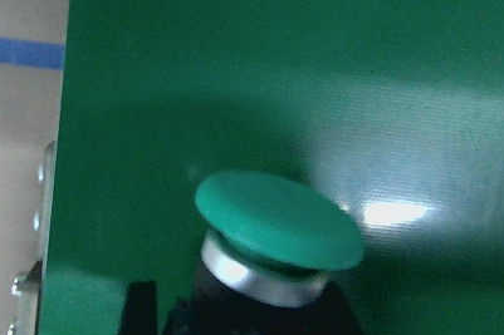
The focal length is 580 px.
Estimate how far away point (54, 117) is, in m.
0.23
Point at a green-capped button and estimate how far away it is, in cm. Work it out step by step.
Location: (272, 218)
Endpoints: (196, 204), (361, 237)
Size in the image = √((361 - 196)² + (237 - 204)²) = 168 px
Physical size ≈ 4.3 cm
Distance from the camera = focal length · physical size / size in the image = 580 · 4.3 / 168 = 14.8 cm
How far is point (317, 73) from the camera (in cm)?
16.0
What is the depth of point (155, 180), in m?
0.16
